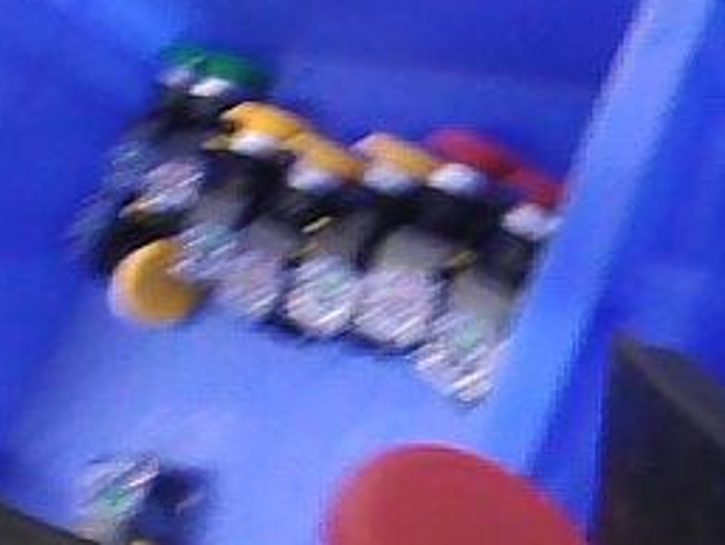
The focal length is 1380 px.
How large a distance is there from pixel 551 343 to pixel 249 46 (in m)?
0.389

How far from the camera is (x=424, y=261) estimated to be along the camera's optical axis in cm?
45.9

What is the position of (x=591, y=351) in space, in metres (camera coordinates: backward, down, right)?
(-0.242, 0.013, 0.038)

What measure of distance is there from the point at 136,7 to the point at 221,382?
191mm

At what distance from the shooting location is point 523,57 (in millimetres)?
474

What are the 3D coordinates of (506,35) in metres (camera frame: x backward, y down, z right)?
(-0.464, -0.080, 0.049)

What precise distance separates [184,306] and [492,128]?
152mm

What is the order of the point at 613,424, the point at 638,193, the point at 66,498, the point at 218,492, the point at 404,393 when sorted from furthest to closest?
the point at 66,498 → the point at 218,492 → the point at 404,393 → the point at 638,193 → the point at 613,424

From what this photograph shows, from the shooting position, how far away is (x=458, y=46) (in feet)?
1.619

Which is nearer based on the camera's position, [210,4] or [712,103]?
[712,103]

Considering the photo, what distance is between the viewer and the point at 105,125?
0.633 metres

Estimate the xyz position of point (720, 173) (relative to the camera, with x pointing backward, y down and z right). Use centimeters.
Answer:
(-26.0, -1.9, 6.6)

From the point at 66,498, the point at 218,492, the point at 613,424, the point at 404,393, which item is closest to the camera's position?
the point at 613,424

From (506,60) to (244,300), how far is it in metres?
0.132

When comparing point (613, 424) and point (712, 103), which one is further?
point (712, 103)

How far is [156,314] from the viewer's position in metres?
0.560

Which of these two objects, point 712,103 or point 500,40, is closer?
point 712,103

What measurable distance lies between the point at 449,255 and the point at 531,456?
219 millimetres

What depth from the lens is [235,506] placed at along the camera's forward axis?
0.491 meters

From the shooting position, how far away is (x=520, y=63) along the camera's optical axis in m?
0.476

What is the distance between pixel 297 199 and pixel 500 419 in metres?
0.282

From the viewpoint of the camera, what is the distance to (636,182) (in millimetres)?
249

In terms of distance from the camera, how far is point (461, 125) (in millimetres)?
501
